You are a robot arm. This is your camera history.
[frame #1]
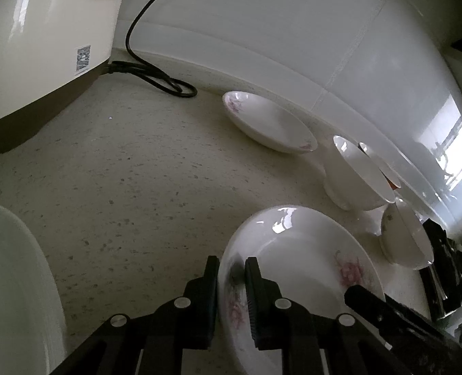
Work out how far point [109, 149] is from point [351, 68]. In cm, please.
About 38.5 centimeters.
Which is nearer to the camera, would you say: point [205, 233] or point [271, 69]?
Point [205, 233].
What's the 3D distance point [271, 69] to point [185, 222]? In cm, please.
About 29.4 centimeters.
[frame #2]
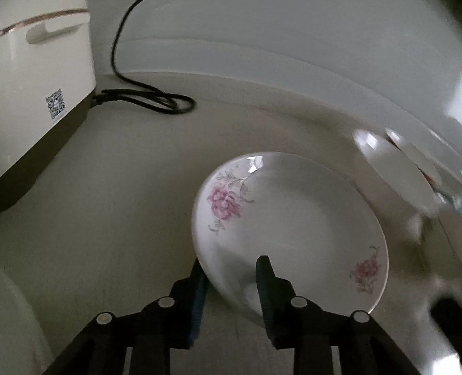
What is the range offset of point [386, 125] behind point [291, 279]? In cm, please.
About 16.9 centimeters.
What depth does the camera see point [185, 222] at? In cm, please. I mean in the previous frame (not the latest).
About 13.9 centimeters.
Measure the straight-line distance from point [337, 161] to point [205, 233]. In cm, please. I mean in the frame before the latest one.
About 16.0 centimeters.
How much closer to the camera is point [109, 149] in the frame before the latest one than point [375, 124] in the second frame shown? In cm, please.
13.7 centimeters.
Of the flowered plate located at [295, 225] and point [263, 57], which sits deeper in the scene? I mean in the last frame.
Point [263, 57].
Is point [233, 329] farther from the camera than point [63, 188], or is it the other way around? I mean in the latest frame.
Point [63, 188].
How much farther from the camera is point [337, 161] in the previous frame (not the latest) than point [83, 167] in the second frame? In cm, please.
3.9 centimeters.
